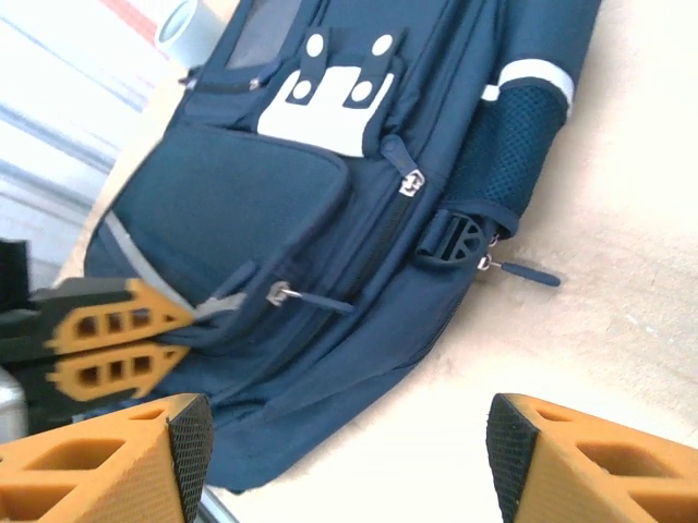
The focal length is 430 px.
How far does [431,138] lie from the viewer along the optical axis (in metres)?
0.218

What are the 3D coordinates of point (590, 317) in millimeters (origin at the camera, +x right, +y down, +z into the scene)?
(123, 29, 218)

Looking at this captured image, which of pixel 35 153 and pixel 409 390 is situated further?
pixel 35 153

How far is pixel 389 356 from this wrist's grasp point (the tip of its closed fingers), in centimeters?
13.2

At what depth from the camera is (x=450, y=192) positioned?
21.2cm

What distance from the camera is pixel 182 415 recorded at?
0.080m

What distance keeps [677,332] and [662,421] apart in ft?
0.134

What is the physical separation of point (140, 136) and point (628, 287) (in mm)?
642

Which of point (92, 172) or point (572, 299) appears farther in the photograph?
point (92, 172)

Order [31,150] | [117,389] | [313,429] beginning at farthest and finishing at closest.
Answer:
[31,150] → [313,429] → [117,389]

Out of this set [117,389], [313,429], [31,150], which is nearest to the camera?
[117,389]

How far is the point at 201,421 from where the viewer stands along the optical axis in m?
0.089

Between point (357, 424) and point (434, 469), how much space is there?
0.185 ft

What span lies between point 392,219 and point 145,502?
0.164 m

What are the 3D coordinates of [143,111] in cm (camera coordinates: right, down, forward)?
(-34.8, -25.0, 71.0)

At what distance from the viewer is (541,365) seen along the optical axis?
0.223 metres

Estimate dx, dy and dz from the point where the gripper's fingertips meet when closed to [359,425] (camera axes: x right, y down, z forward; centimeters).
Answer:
(0.4, 6.9, 17.7)

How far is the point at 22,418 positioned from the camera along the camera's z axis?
0.166m

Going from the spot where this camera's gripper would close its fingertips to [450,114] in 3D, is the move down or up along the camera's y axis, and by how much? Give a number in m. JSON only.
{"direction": "up", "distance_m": 0.110}

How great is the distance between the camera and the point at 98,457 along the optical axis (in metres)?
0.073

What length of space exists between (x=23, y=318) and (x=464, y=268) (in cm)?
19.0

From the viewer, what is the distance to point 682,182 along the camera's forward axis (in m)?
0.215

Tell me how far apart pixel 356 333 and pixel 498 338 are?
84 mm

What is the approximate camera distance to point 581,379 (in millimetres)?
211

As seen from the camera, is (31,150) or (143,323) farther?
(31,150)

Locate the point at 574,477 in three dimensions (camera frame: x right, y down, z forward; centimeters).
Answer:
(3.2, 3.1, 6.1)

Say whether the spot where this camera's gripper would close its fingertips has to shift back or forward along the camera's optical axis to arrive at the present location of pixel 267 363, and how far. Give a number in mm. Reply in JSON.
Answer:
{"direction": "forward", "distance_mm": 122}
